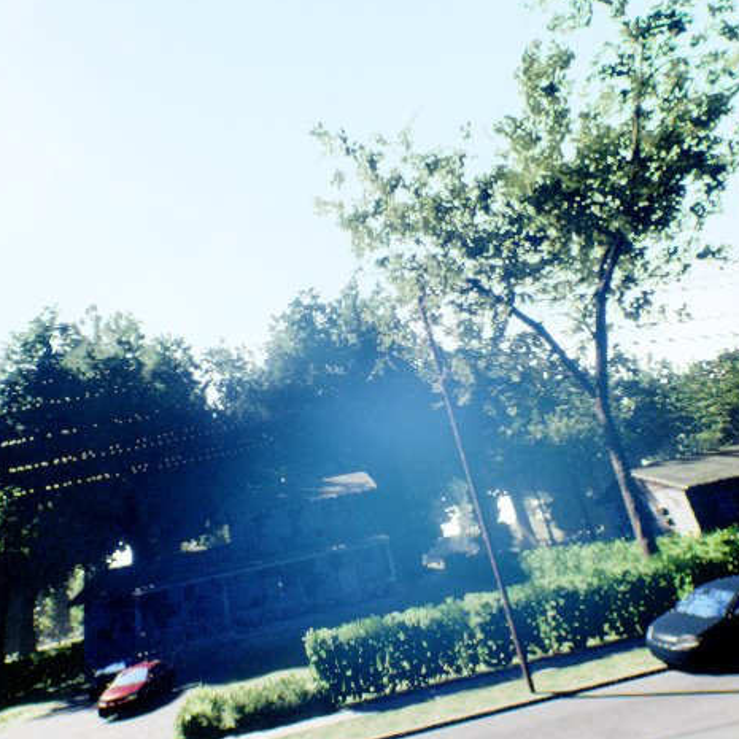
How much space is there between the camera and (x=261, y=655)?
3061 cm

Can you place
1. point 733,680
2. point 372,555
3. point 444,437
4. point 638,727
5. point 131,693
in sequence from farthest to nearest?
1. point 444,437
2. point 372,555
3. point 131,693
4. point 733,680
5. point 638,727

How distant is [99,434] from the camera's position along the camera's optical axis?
45770mm

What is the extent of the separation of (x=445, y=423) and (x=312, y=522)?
92.7 ft

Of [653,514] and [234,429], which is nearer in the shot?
[653,514]

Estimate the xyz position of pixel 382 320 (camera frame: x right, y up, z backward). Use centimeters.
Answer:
(53, 235, -2503)

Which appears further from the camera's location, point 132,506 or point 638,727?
point 132,506

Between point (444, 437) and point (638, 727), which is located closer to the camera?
point (638, 727)

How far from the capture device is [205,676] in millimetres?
27149

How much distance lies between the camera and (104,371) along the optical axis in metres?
51.2

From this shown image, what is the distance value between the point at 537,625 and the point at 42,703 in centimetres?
3048

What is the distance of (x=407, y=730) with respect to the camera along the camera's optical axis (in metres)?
12.6

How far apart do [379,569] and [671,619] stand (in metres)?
23.4

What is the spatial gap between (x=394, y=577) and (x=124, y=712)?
1529 cm

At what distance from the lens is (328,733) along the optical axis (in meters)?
13.4

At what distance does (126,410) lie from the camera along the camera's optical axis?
49.9 meters

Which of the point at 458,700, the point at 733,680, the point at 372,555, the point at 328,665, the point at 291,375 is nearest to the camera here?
the point at 733,680

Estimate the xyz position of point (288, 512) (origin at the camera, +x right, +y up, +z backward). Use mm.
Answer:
(-5904, -10319, -35963)

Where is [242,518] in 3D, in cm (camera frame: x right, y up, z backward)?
(-913, -1070, -3550)

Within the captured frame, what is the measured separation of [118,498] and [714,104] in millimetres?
61983

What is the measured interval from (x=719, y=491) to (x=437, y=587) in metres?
28.2

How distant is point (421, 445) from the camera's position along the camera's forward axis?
200ft

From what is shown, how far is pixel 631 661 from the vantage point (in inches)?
574
